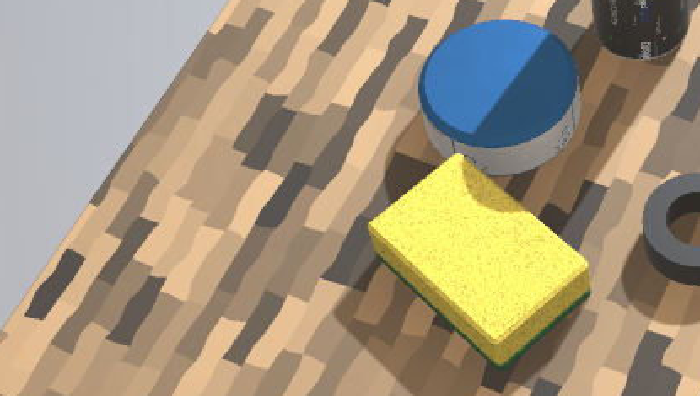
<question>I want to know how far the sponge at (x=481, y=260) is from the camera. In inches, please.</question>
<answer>30.0</answer>
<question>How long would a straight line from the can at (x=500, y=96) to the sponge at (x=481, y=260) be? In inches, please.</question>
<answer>3.8</answer>
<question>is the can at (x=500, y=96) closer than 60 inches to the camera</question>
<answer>Yes.</answer>
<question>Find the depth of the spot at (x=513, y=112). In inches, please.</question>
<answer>31.6</answer>
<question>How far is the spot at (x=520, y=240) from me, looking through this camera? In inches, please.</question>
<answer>30.1</answer>
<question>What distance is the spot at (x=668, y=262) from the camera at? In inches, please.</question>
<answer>29.8</answer>
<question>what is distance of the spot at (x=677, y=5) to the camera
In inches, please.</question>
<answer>32.1</answer>
